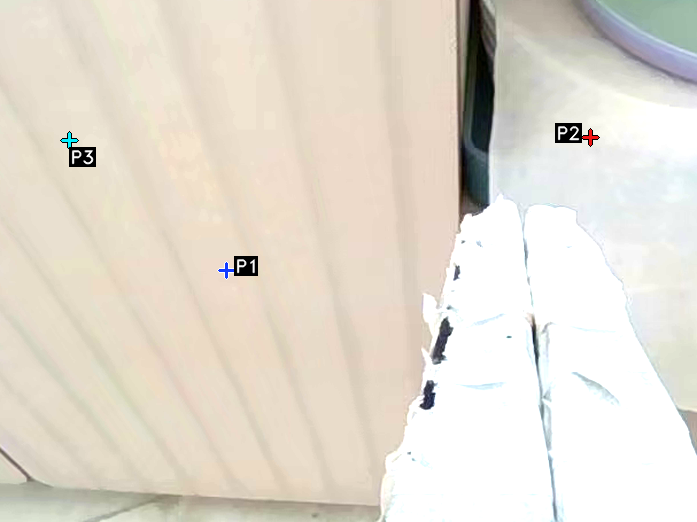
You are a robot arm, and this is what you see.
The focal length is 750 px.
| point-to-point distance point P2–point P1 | 21 centimetres |
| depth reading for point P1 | 43 centimetres |
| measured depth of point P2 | 37 centimetres |
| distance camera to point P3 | 37 centimetres |
